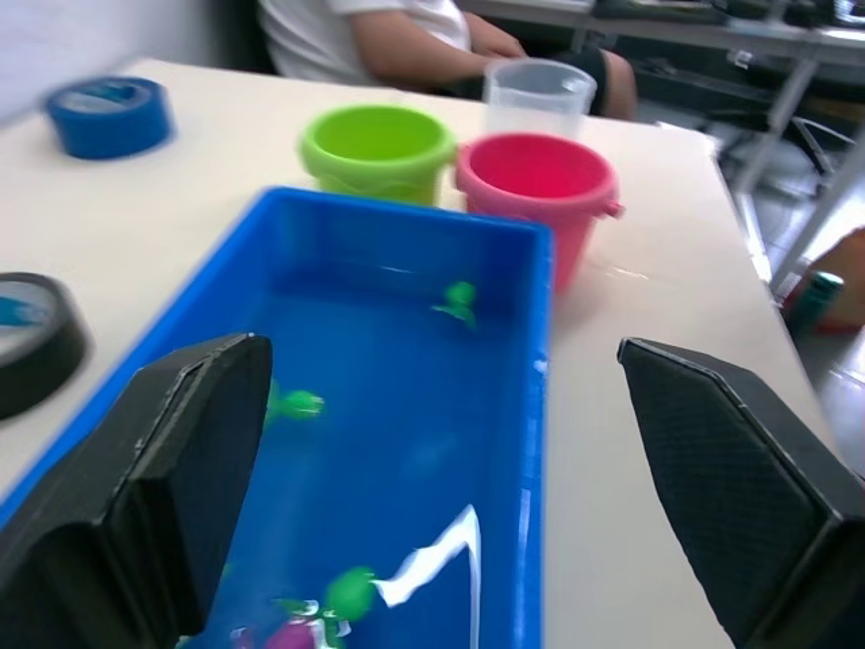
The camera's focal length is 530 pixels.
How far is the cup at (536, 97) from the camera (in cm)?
47.5
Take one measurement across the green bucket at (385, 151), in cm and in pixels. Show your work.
Physical size ≈ 10.9 cm
Endpoints: (302, 140), (450, 161)
Size in pixels = √((450 - 302)² + (161 - 140)²) = 149 px
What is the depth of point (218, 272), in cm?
29.5
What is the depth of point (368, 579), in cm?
22.4
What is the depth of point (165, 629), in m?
0.066
